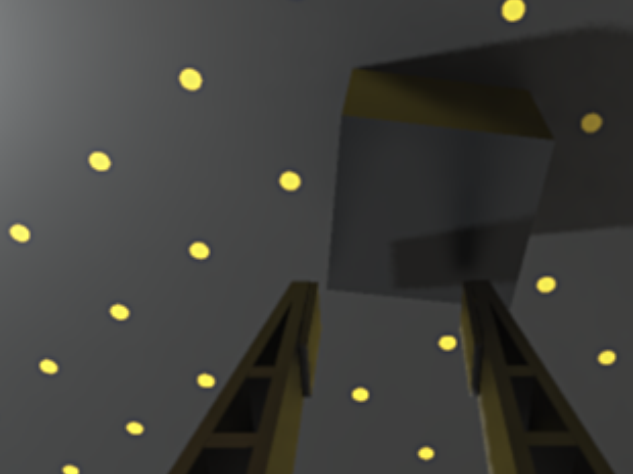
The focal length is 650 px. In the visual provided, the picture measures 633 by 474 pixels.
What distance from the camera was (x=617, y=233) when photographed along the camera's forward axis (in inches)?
6.33

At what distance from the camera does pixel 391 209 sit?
131 mm

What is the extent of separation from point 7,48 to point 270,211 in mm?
70

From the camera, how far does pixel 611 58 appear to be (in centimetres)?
13.8

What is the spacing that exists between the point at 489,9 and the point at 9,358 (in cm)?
17.0

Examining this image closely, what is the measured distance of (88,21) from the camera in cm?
15.0

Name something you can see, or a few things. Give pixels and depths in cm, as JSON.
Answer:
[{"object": "block", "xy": [433, 186], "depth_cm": 12.7}]

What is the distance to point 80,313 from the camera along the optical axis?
0.194 meters

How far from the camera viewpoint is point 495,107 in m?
0.132

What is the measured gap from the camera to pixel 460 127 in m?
0.121

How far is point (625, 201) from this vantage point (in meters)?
0.156

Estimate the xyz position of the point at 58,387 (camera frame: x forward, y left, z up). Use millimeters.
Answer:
(211, 79, -46)

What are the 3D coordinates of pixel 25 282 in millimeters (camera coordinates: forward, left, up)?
(191, 80, -13)
